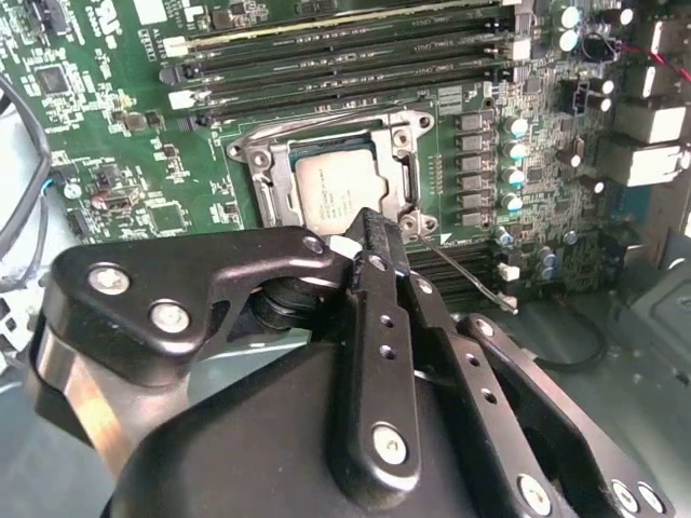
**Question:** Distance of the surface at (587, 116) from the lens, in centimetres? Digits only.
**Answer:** 21.5

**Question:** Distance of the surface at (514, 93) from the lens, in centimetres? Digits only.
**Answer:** 20.8

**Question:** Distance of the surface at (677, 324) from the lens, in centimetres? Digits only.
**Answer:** 19.1

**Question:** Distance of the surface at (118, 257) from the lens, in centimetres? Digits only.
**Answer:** 7.4

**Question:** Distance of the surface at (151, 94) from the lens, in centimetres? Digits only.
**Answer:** 20.0

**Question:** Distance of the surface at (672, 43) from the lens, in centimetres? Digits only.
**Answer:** 18.7

